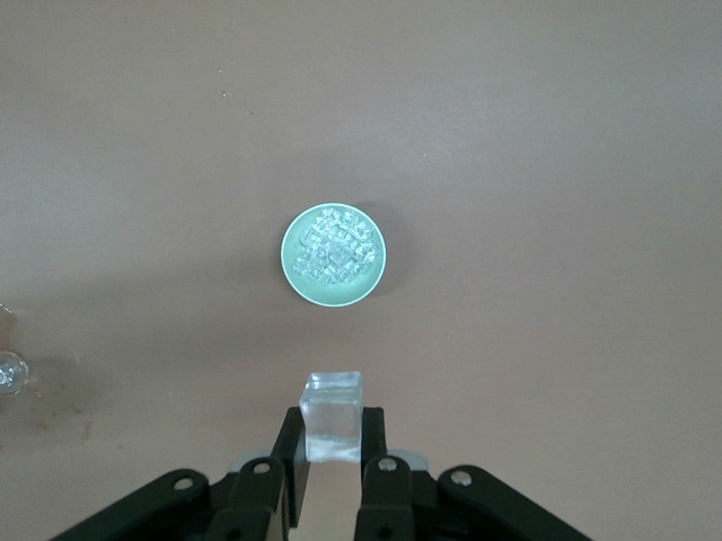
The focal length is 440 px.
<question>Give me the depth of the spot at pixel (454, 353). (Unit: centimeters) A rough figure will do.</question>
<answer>64 centimeters</answer>
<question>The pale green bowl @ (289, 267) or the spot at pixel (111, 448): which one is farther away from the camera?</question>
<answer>the spot at pixel (111, 448)</answer>
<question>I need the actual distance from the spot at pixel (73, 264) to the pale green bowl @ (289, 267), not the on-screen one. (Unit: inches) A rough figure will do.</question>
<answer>12 inches</answer>
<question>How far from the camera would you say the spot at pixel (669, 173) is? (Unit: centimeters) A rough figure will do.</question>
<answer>59 centimeters</answer>
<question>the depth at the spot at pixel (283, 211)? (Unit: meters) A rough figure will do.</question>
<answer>0.60 meters</answer>
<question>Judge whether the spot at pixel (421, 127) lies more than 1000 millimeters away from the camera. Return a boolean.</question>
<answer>false</answer>
